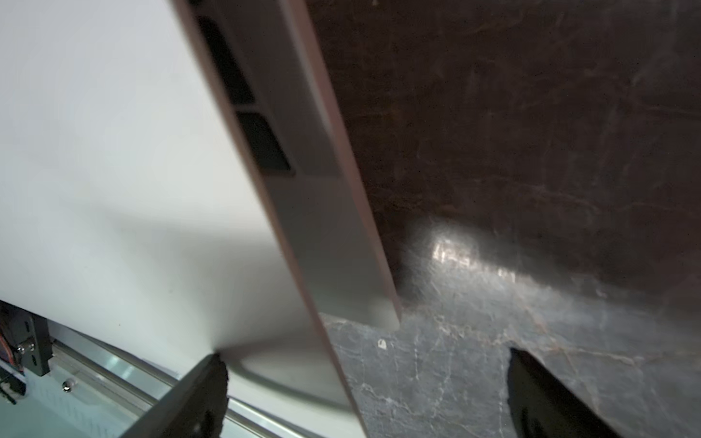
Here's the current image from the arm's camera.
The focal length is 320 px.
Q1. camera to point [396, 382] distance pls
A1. About 0.173 metres.

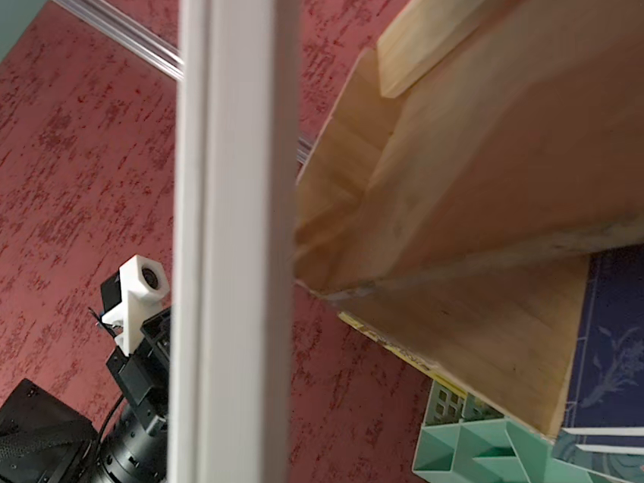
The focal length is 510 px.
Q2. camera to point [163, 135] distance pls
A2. About 0.846 metres.

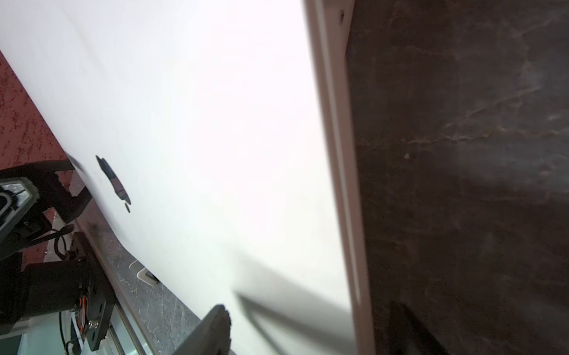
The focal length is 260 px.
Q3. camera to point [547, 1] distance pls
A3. About 0.095 metres.

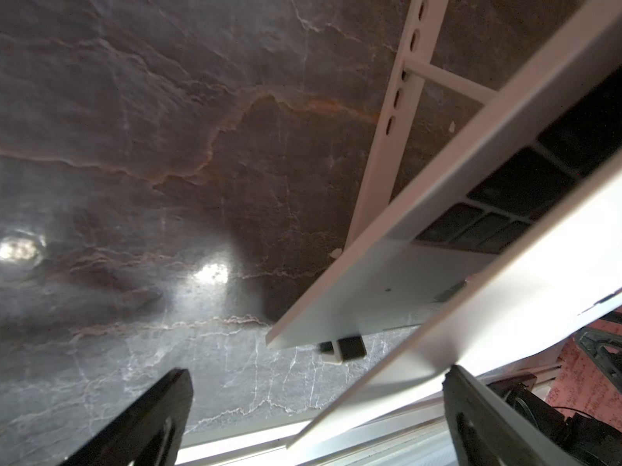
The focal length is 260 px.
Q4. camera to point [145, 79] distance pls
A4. About 0.092 metres.

